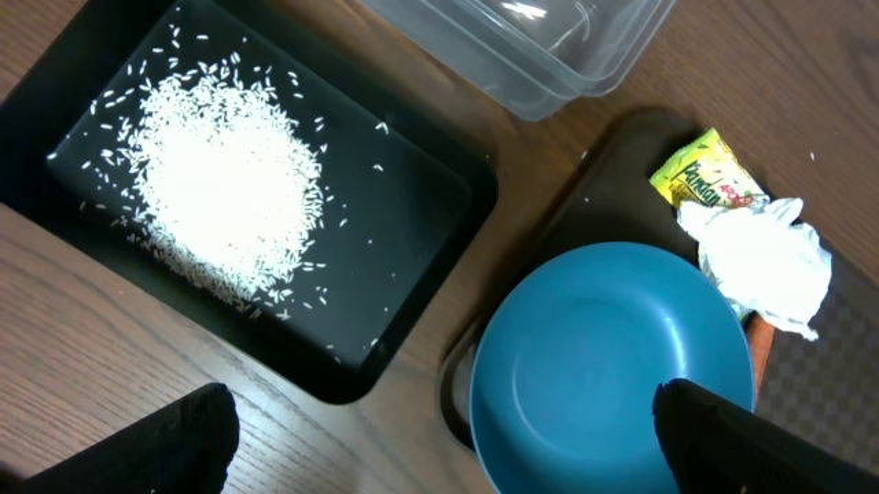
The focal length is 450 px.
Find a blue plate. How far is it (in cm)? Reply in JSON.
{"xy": [614, 323], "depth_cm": 34.1}
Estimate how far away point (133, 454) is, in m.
0.068
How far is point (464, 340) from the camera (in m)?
0.325
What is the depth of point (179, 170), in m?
0.301
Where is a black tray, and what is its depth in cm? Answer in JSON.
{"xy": [416, 206], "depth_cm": 32.5}
